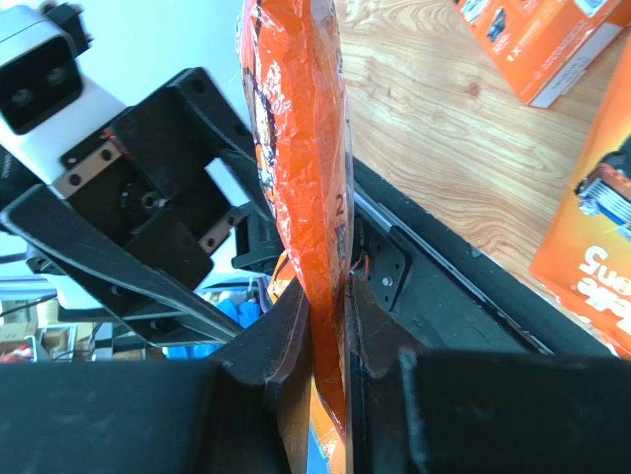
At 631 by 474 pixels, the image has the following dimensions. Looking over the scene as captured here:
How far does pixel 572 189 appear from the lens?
0.247 m

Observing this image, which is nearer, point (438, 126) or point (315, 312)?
point (315, 312)

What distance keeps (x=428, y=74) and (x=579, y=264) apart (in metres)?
0.240

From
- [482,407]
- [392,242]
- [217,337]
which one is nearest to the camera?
[482,407]

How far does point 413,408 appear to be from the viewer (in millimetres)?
36

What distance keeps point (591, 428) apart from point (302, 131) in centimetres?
8.0

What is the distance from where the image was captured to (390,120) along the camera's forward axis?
0.462 metres

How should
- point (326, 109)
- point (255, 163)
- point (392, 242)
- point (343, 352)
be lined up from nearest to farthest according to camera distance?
point (326, 109)
point (343, 352)
point (255, 163)
point (392, 242)

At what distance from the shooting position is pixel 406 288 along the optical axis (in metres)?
0.428

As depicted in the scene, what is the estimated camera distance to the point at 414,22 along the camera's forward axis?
1.391 ft

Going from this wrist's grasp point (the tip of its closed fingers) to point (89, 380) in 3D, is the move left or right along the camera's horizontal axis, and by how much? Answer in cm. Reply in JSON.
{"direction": "left", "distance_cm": 2.1}

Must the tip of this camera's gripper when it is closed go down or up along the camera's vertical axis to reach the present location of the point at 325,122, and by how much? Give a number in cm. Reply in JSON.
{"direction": "up", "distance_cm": 4.3}

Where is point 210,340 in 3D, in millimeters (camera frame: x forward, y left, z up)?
(218, 54, -52)

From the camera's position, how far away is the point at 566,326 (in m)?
0.282

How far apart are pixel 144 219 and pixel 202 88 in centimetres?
7.8

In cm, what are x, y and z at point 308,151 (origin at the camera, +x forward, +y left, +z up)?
(9.8, 0.2, 2.0)

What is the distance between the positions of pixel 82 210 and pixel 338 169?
0.516ft

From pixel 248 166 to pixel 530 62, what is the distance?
195 mm

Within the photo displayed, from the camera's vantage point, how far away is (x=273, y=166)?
10.2cm

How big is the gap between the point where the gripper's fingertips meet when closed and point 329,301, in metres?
0.035

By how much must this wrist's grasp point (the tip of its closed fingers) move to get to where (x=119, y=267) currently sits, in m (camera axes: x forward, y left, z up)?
(0.045, 0.092, 0.003)

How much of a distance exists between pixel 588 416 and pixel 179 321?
0.200 meters

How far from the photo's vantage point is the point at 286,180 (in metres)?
0.102

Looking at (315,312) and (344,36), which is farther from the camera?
(344,36)

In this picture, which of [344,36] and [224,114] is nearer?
[224,114]

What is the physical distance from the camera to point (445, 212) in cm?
37.9

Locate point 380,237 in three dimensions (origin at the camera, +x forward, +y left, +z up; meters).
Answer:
(0.459, -0.071, -0.001)
